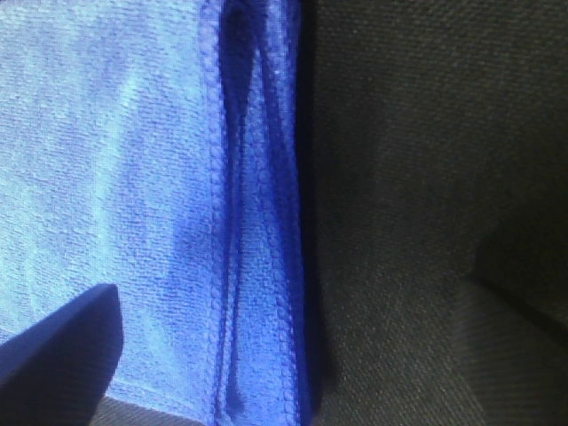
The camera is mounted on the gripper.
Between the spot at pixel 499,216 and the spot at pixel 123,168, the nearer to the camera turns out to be the spot at pixel 499,216.
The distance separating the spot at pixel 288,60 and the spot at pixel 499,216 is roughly 7 cm.
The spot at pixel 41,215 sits 16 cm from the camera.
